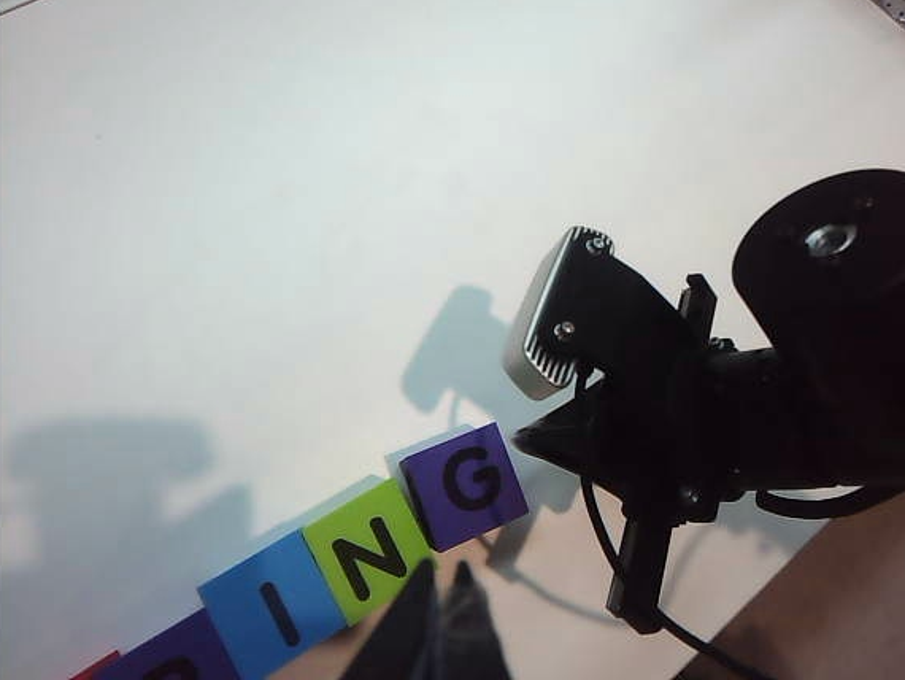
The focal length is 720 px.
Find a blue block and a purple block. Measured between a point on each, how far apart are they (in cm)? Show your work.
Blue block: at (270, 607), depth ~ 33.6 cm
Purple block: at (464, 485), depth ~ 36.9 cm
Difference in the image plane ~ 10.0 cm
Depth difference = 36.9 - 33.6 = 3.3 cm
Total distance = sqrt(difference in the image plane**2 + depth difference**2) = sqrt(10.0**2 + 3.3**2) = 10.5 cm
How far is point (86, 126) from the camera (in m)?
0.427
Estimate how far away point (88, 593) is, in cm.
36.6
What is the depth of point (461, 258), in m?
0.454
